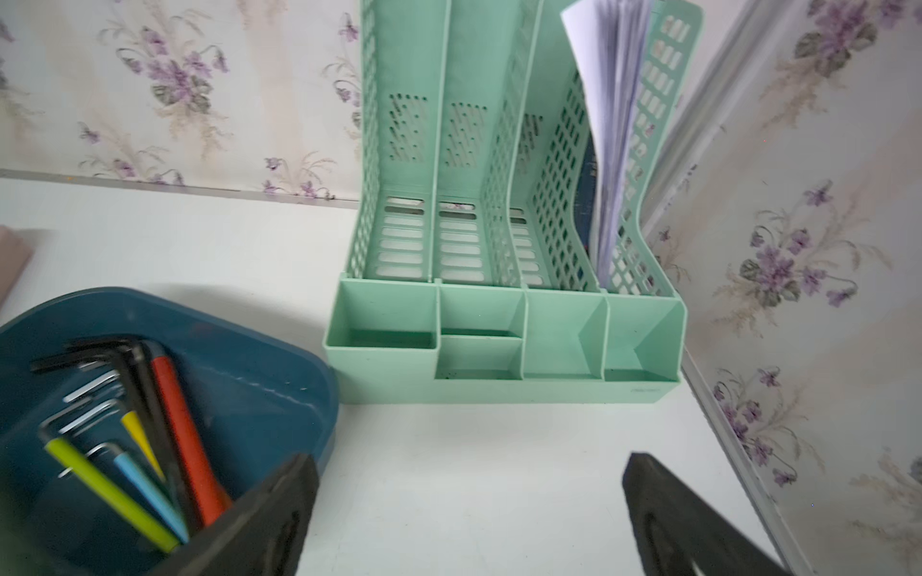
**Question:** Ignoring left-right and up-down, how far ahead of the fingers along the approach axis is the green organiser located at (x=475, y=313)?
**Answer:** 20.5 centimetres

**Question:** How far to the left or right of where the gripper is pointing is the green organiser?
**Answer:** 1.1 centimetres to the right

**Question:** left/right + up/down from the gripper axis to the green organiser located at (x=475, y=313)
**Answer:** 1.1 centimetres to the right, 7.2 centimetres down

